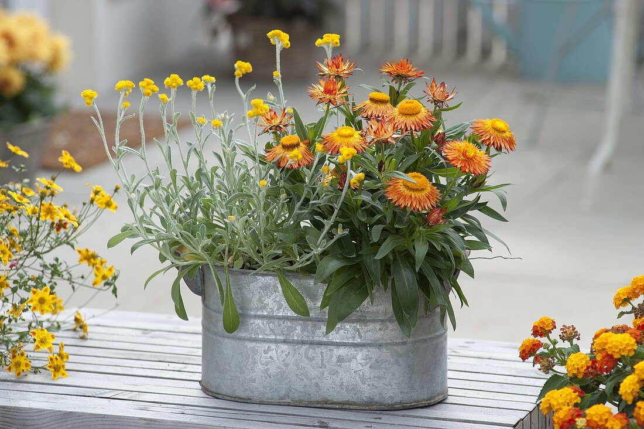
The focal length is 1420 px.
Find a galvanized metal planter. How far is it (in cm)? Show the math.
Pixel: (314, 354)
Edge pixels: (204, 332), (445, 372)
Size in the image = √((445 − 204)² + (372 − 332)²) = 244 px
True size ≈ 29.8 cm
Distance = focal length × true size / size in the image = 1420 × 29.8 / 244 = 173.4 cm
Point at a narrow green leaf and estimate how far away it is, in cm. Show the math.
Pixel: (230, 310)
Edge pixels: (226, 273), (232, 333)
Size in the image = √((232 − 226)² + (333 − 273)²) = 60 px
True size ≈ 7.2 cm
Distance = focal length × true size / size in the image = 1420 × 7.2 / 60 = 170.4 cm
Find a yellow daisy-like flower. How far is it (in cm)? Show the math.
Pixel: (413, 193)
Edge pixels: (385, 188), (439, 197)
Size in the image = √((439 − 385)² + (197 − 188)²) = 55 px
True size ≈ 6.4 cm
Distance = focal length × true size / size in the image = 1420 × 6.4 / 55 = 165.2 cm
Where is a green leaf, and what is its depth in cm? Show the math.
Pixel: (406, 288)
Edge pixels: (398, 254), (414, 325)
Size in the image = √((414 − 398)² + (325 − 254)²) = 73 px
True size ≈ 8.5 cm
Distance = focal length × true size / size in the image = 1420 × 8.5 / 73 = 165.3 cm
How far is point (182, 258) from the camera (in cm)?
175.4
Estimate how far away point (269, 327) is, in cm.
172.8
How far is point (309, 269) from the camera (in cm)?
172.4
